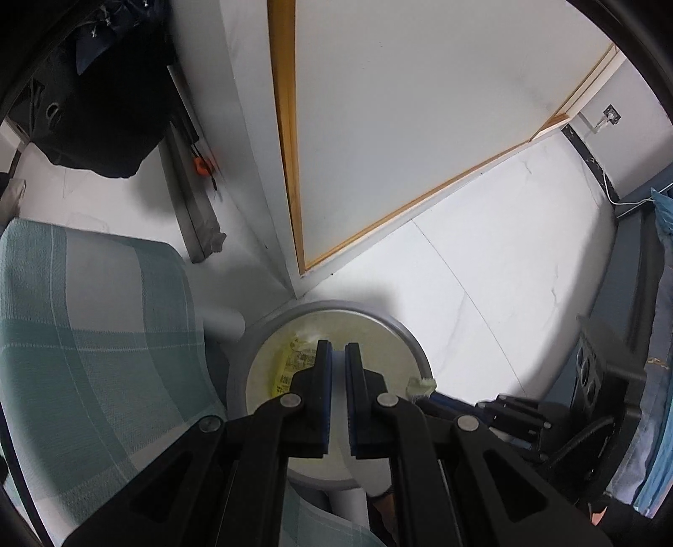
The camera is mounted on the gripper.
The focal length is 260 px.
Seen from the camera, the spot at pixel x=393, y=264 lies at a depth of 53.0 cm.
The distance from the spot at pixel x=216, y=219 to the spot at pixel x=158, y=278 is 37.6 cm.
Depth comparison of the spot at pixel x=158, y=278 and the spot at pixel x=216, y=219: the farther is the spot at pixel x=216, y=219.
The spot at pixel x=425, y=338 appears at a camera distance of 50.9 cm.
